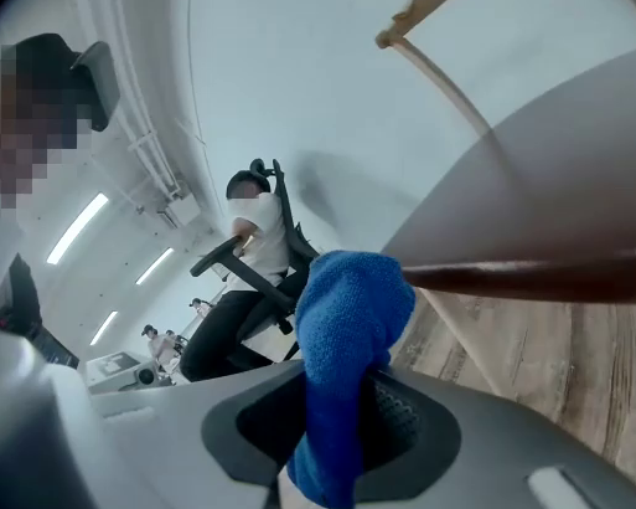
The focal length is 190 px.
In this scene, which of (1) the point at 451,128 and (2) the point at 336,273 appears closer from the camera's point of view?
(2) the point at 336,273

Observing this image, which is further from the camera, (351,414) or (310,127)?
(310,127)

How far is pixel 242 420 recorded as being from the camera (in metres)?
0.051

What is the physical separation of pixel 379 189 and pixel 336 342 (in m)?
0.873

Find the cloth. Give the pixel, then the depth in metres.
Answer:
[347,332], 0.085 metres

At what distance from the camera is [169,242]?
3788mm

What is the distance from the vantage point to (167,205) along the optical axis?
2723mm

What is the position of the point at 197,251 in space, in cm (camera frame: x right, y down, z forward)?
(-316.2, -13.1, 455.4)

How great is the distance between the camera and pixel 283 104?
2.720 ft

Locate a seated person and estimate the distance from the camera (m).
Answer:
[248, 251], 0.844 m

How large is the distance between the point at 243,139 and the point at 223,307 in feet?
3.885

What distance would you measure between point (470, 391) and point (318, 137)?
102.3 centimetres

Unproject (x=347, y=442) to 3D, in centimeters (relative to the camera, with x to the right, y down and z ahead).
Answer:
(1.4, 10.5, 7.4)

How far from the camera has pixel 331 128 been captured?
77.3 centimetres

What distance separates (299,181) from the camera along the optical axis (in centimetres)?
119.3

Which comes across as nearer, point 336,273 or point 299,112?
point 336,273

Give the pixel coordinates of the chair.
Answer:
(428,4)

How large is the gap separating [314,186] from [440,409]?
118.8cm

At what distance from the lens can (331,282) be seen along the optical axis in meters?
0.097

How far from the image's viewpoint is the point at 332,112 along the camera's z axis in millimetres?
707
